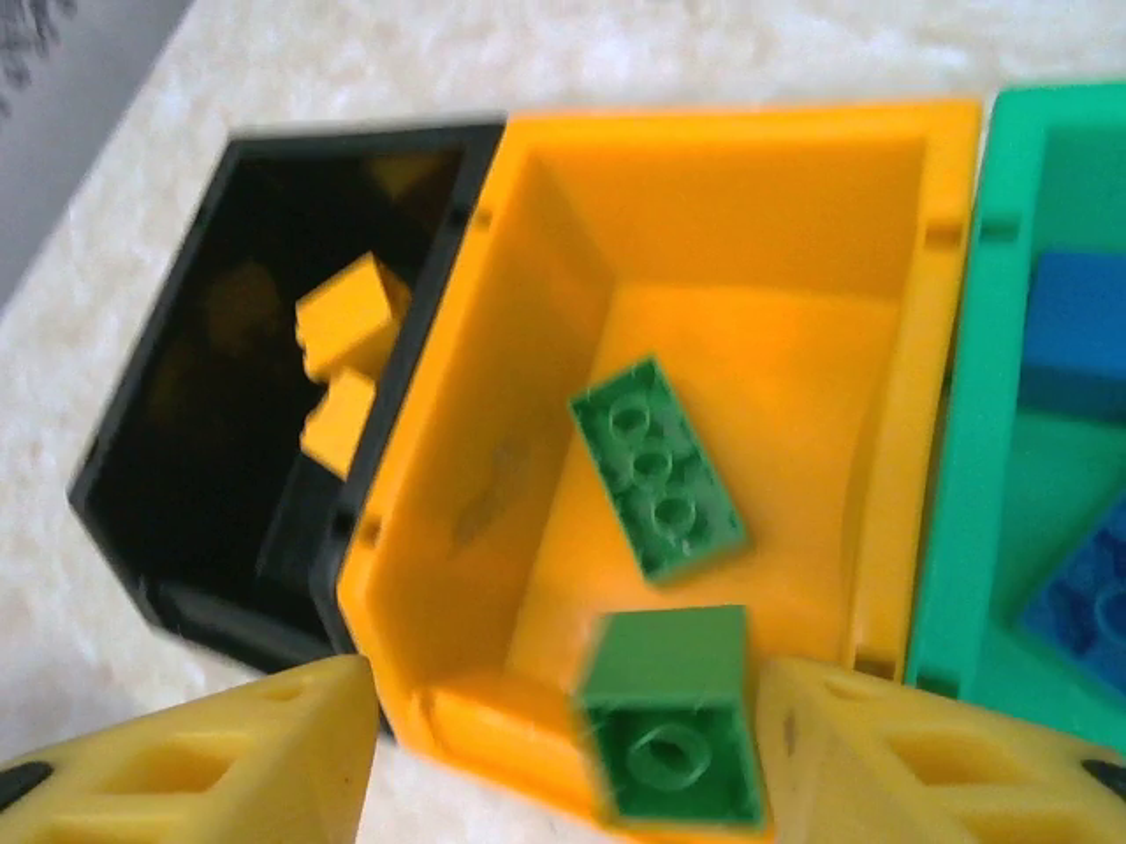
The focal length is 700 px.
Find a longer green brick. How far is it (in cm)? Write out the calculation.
Position in the image: (658, 470)
Edge pixels: (609, 379), (700, 561)
Apparent size = sqrt((700 - 609)^2 + (561 - 379)^2) = 203 px
Real size ≈ 6.2 cm
Distance = focal length * real size / apparent size = 700 * 6.2 / 203 = 21.4 cm
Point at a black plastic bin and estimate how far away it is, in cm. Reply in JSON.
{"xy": [159, 528], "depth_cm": 24.1}
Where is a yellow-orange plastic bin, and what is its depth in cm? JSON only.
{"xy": [739, 194], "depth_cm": 18.4}
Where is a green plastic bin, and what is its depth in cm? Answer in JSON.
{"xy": [986, 440], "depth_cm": 12.3}
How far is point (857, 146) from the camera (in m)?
0.156
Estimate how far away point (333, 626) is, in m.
0.177
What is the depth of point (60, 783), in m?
0.060
